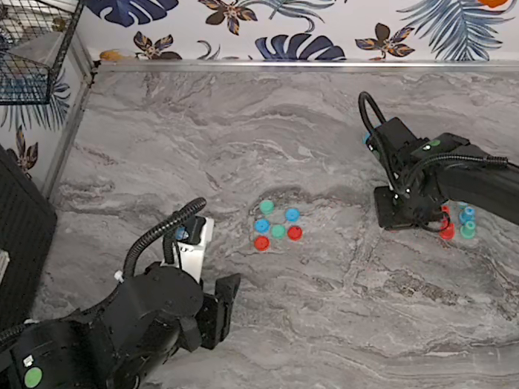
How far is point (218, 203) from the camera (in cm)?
102.5
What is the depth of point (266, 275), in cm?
93.5
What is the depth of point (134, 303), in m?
0.473
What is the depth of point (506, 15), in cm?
117.8
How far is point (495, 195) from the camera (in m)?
0.609
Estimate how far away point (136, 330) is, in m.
0.474
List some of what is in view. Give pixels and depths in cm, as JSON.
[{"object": "black wire basket", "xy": [0, 26], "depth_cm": 84.5}]
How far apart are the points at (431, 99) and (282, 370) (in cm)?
62.7
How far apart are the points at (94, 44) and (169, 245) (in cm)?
84.0
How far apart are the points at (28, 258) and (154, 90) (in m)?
0.443
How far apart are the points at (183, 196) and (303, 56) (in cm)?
43.9
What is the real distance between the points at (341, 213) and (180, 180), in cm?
31.5
